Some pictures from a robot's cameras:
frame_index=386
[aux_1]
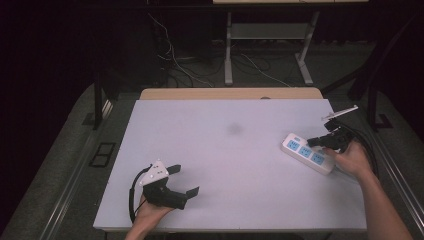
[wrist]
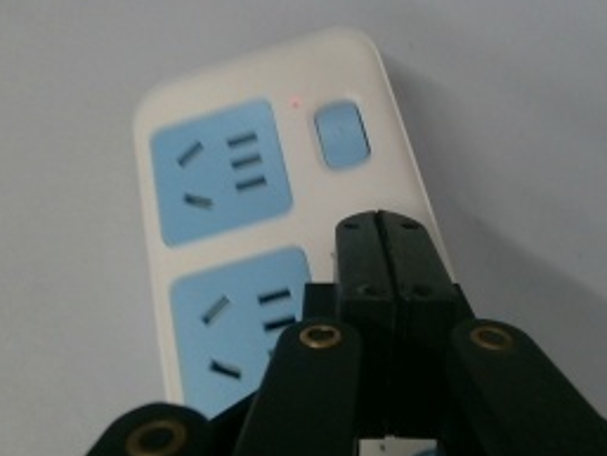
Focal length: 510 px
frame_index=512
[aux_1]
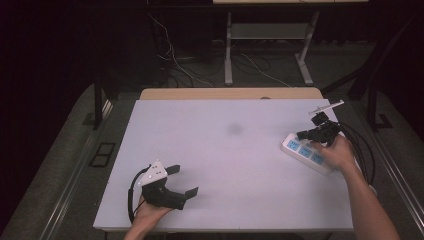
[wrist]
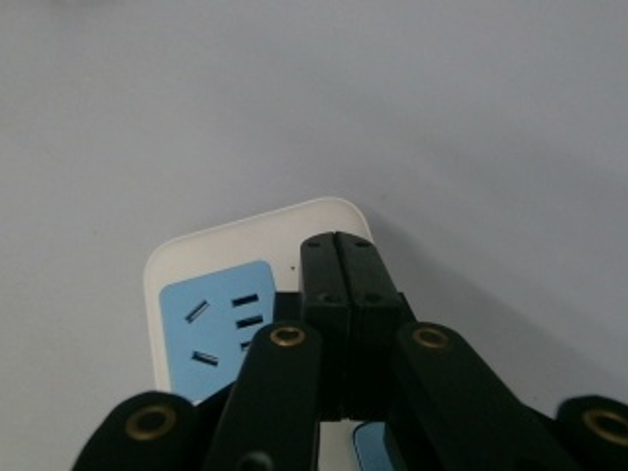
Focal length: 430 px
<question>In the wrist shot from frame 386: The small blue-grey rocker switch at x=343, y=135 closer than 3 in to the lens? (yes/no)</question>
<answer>No</answer>
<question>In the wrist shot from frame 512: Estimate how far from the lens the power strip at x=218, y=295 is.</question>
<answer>4.8 in</answer>
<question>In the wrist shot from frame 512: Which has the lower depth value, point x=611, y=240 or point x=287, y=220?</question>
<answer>Point x=287, y=220</answer>
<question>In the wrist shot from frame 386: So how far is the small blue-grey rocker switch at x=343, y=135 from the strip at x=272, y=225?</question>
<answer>1.1 in</answer>
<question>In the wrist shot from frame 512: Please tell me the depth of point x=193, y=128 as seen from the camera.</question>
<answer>6.8 in</answer>
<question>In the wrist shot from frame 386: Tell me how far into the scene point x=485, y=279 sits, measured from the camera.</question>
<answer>5.5 in</answer>
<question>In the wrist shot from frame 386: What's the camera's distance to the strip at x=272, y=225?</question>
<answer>4.9 in</answer>
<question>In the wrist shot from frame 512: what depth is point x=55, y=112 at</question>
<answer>7.2 in</answer>
